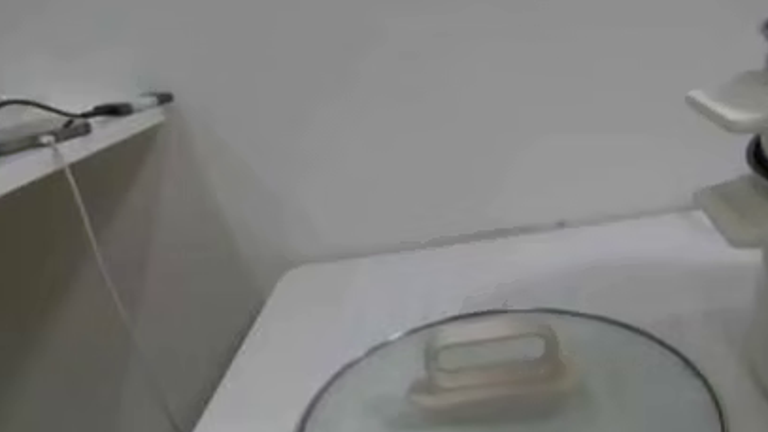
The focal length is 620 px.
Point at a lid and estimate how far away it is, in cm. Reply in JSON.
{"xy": [433, 425], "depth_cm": 43.0}
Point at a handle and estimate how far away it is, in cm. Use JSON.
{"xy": [761, 104], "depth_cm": 29.5}
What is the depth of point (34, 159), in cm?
48.3
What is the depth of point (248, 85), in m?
0.69
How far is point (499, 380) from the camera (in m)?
0.42
